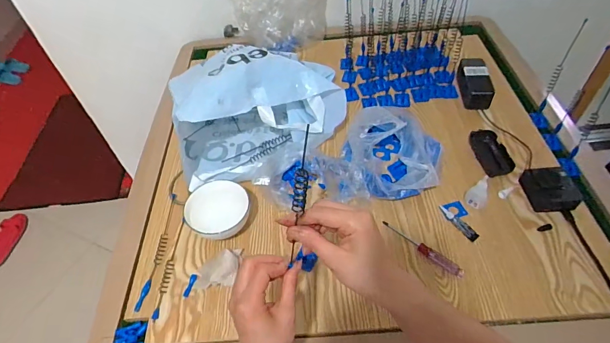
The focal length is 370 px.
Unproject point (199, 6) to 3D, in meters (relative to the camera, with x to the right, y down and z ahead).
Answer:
(-0.354, -0.555, 1.251)

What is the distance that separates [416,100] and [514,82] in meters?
0.24

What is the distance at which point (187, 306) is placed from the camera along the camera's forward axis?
60.3 cm

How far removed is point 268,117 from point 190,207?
228mm

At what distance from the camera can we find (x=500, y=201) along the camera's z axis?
67.2 centimetres

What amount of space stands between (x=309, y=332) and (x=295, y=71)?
49.4 cm

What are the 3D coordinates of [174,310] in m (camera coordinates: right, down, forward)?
(-0.211, 0.223, 0.599)

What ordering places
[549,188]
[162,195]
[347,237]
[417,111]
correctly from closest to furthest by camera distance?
[347,237] → [549,188] → [162,195] → [417,111]

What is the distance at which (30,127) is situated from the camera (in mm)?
2330

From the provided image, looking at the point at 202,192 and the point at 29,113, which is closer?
the point at 202,192

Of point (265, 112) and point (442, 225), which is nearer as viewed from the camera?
point (442, 225)

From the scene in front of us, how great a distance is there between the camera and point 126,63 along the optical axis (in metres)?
1.32

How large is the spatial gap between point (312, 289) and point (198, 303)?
0.612ft

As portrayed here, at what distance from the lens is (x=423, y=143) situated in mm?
740

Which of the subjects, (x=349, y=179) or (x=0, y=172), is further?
(x=0, y=172)

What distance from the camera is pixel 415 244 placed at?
627mm

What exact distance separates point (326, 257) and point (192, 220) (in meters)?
0.37

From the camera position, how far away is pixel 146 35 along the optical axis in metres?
1.29

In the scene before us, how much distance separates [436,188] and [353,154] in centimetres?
17.3

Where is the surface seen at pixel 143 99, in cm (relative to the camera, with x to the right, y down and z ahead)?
(-59.9, -26.8, 138.5)

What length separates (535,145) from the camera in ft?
2.56

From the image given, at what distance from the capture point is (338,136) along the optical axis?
32.36 inches

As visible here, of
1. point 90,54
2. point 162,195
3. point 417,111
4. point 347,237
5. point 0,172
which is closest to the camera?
point 347,237
